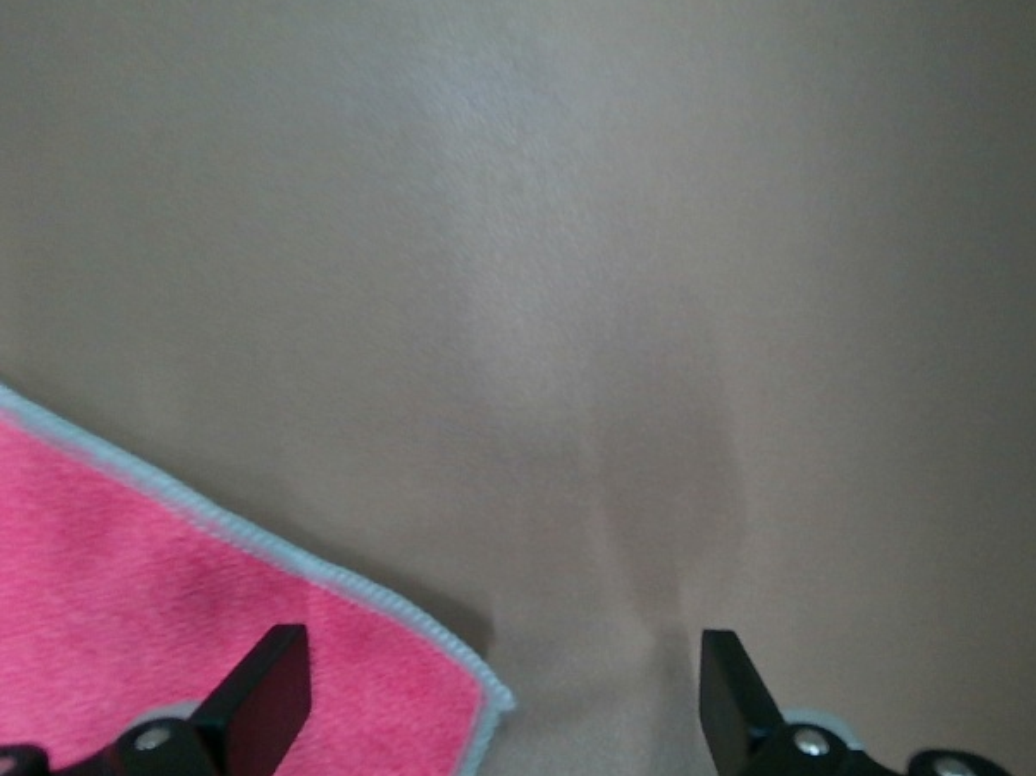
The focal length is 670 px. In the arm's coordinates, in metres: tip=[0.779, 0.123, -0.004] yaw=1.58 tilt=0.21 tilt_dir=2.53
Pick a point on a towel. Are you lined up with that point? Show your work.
Towel: pixel (140, 587)
Where the gripper would land: (511, 642)
Gap right in the image ~ -0.084 m
Gap up in the image ~ 0.018 m
Image right, in the arm's axes = (cos(yaw), sin(yaw)) = (cos(1.58), sin(1.58)) = (-0.009, 1.000)
Image up, in the arm's axes = (-sin(yaw), cos(yaw)) = (-1.000, -0.009)
Move = gap right * image right + gap up * image up = -0.084 * (-0.009, 1.000) + 0.018 * (-1.000, -0.009) = (-0.017, -0.084) m
Goal = tip + move = (0.779, 0.123) + (-0.017, -0.084) = (0.762, 0.039) m
Length of the move = sqrt((-0.017)**2 + (-0.084)**2) = 0.086 m
Lined up (within 0.02 m)? 0.086 >= 0.02, so no
